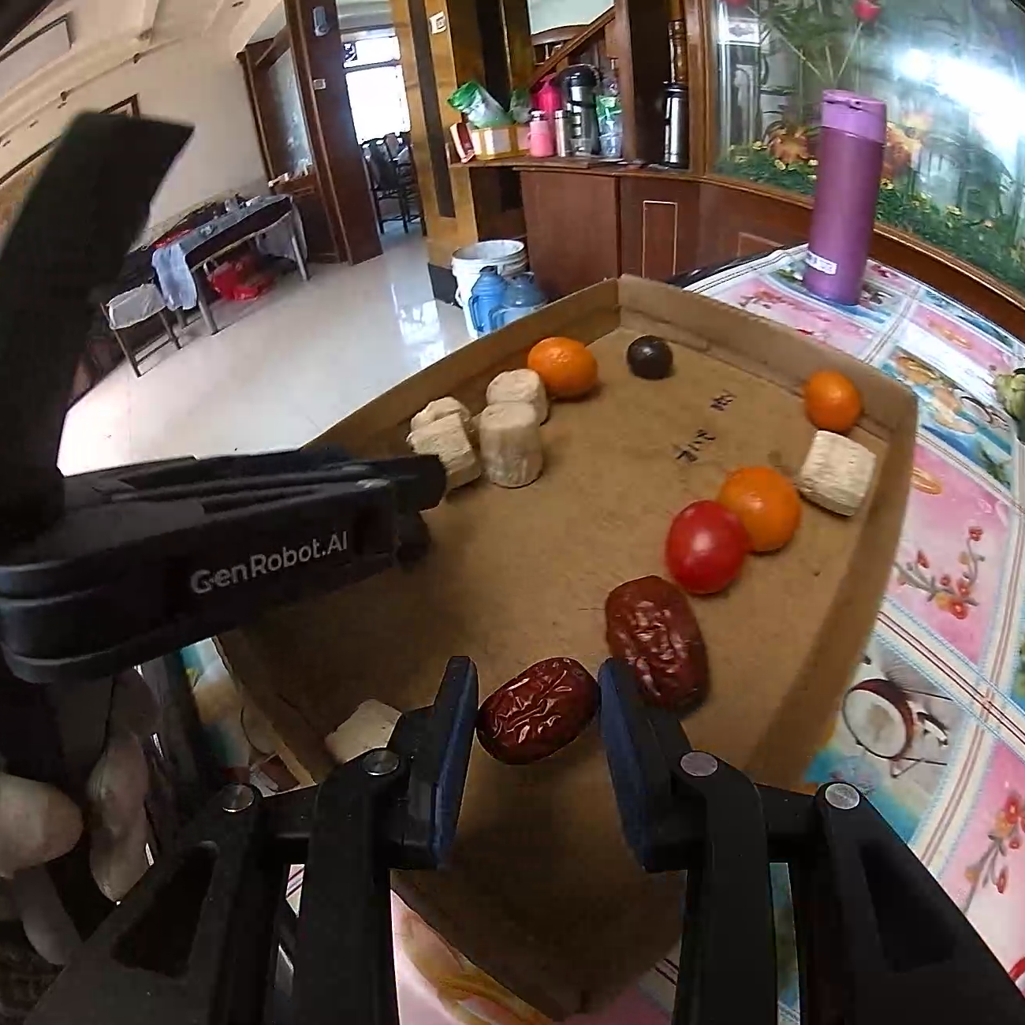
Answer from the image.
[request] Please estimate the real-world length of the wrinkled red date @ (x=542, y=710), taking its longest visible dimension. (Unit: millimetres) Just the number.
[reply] 32
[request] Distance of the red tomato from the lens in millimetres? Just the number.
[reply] 149
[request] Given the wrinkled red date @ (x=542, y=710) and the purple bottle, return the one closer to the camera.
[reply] wrinkled red date
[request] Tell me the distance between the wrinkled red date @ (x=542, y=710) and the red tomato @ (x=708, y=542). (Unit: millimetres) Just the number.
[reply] 78
